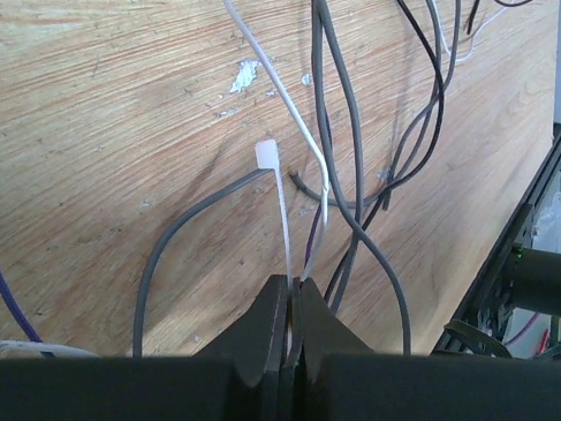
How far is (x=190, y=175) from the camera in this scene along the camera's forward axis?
0.489ft

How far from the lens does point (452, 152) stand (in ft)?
1.066

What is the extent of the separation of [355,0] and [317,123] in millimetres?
62

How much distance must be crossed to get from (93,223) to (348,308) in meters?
0.150

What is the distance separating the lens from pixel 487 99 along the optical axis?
0.370m

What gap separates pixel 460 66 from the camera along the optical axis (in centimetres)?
31.6

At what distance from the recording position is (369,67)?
225mm

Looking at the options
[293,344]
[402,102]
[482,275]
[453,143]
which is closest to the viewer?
[293,344]

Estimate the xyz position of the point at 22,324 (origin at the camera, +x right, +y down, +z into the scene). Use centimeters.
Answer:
(-6.5, 2.9, 11.2)

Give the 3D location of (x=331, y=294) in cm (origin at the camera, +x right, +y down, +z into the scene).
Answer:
(2.5, 4.2, 22.1)

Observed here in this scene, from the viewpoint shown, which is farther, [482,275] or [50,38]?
[482,275]

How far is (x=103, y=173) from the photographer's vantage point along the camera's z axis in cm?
12.6

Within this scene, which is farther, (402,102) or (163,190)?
(402,102)

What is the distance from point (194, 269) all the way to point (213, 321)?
2.3 centimetres

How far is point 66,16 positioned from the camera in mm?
115

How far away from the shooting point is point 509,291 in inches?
17.41

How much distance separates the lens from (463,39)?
0.315 m

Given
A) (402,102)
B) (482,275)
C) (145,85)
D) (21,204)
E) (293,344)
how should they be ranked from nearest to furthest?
(293,344) < (21,204) < (145,85) < (402,102) < (482,275)

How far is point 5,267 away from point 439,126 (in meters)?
0.246

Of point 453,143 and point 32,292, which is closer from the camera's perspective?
point 32,292

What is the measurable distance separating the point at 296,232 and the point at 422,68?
0.142 metres

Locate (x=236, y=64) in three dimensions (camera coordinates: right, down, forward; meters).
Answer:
(-0.015, -0.050, 0.159)

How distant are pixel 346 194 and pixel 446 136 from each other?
0.130 metres
